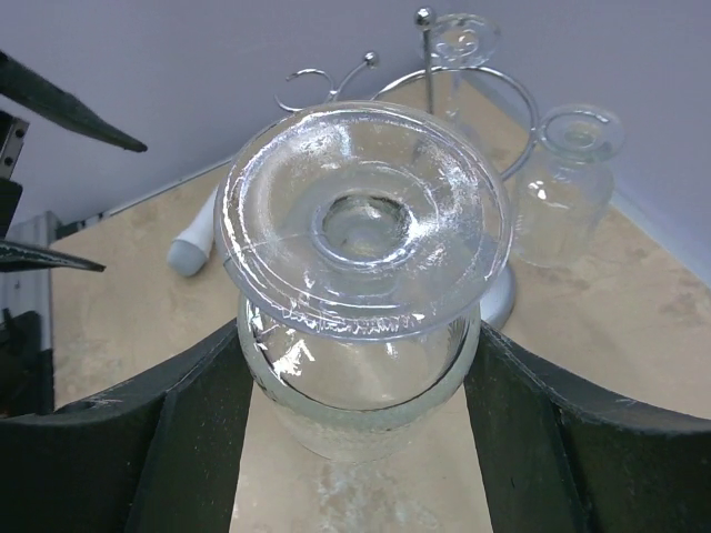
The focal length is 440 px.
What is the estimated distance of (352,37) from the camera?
0.69m

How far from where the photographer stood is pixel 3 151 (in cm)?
27.3

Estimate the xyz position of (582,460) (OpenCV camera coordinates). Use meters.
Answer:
(0.031, 0.027, 0.062)

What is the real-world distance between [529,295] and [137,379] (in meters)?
0.46

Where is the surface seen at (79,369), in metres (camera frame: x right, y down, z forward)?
(-0.347, 0.117, 0.527)

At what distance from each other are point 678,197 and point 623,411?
1.772 feet

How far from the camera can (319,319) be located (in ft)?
0.26

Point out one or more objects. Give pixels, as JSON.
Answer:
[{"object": "wine glass", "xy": [361, 222]}]

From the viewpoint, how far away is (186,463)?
0.09m

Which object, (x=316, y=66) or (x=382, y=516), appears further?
(x=316, y=66)

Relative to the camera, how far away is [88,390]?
0.51m

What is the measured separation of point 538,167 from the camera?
30.5 cm

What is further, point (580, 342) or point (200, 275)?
point (200, 275)

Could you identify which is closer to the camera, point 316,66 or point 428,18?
point 428,18

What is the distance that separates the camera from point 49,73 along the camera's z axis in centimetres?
55.2

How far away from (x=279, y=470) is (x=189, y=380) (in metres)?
0.38

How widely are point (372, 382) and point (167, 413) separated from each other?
0.05 metres

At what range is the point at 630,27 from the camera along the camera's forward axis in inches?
17.86
